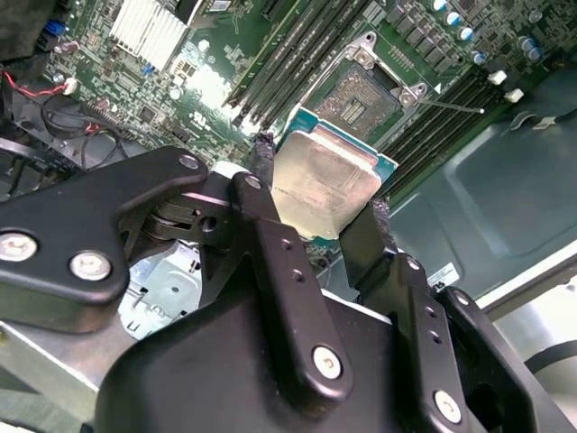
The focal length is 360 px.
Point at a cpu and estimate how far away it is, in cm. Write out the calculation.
Location: (326, 180)
Endpoints: (276, 153), (362, 207)
Apparent span = sqrt((362 - 276)**2 + (207 - 153)**2) = 102 px
Real span ~ 4.2 cm
Distance from the camera = focal length * real span / apparent span = 360 * 4.2 / 102 = 14.8 cm
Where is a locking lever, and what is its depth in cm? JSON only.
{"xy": [451, 105], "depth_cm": 27.7}
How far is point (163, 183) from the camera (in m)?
0.090
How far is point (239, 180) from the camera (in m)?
0.109
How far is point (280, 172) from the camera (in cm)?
14.2
